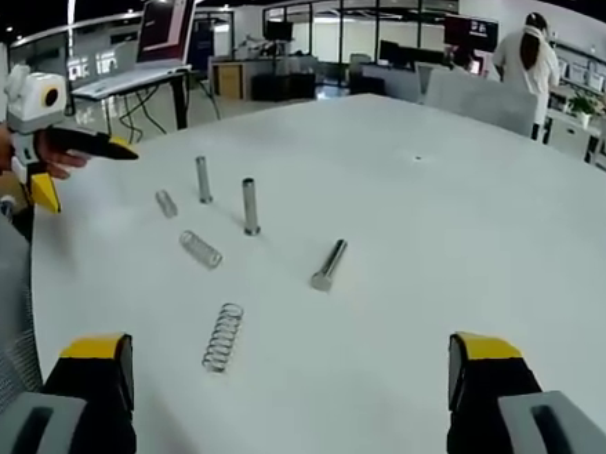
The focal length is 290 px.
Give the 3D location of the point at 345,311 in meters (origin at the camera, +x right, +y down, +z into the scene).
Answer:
(0.036, 0.068, 0.231)

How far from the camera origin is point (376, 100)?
1117 millimetres

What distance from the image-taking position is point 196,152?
578 mm

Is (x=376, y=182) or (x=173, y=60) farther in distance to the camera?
(x=173, y=60)

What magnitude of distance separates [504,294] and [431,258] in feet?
0.303

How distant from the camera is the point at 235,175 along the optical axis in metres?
0.477

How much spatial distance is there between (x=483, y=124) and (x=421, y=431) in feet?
3.847

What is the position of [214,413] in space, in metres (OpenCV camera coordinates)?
(-0.052, 0.115, 0.148)

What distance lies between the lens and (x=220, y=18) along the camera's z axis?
474.4 centimetres

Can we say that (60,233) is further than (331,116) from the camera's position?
No

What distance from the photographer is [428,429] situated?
0.453 ft

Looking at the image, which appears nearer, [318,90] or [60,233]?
[60,233]

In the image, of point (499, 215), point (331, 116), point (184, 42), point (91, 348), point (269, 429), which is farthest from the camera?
point (331, 116)

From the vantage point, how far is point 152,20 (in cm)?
66.4

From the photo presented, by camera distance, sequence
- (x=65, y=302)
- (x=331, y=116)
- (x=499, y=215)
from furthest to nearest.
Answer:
1. (x=331, y=116)
2. (x=499, y=215)
3. (x=65, y=302)

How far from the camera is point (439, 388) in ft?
0.538

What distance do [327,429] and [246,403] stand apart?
5.3cm

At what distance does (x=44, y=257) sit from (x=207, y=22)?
20.485 ft

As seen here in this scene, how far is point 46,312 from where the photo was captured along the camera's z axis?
7.48 inches

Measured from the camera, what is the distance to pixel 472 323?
21.4 cm

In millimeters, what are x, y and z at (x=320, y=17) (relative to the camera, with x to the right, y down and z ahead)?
(453, -4253, 4862)

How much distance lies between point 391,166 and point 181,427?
0.547m

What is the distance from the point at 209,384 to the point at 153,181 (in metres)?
0.394
